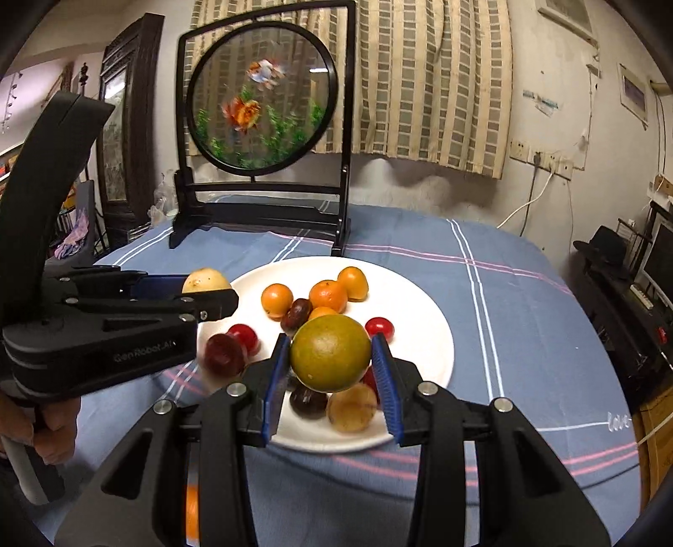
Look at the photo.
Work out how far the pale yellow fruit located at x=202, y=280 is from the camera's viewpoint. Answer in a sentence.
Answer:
The estimated depth of the pale yellow fruit located at x=202, y=280 from the camera is 14.9 cm.
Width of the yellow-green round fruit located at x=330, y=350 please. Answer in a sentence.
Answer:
The breadth of the yellow-green round fruit located at x=330, y=350 is about 3.6 cm.
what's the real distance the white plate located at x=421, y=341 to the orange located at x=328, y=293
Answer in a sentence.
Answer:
Measured in 3D, the distance from the white plate located at x=421, y=341 to the orange located at x=328, y=293 is 11.2 cm.
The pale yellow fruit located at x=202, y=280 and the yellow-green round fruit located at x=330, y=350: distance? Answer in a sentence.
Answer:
The 3D distance between the pale yellow fruit located at x=202, y=280 and the yellow-green round fruit located at x=330, y=350 comes to 9.7 cm.
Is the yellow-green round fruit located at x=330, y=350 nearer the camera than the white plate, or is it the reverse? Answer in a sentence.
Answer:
Of the yellow-green round fruit located at x=330, y=350 and the white plate, the one in front from the camera's view is the yellow-green round fruit.
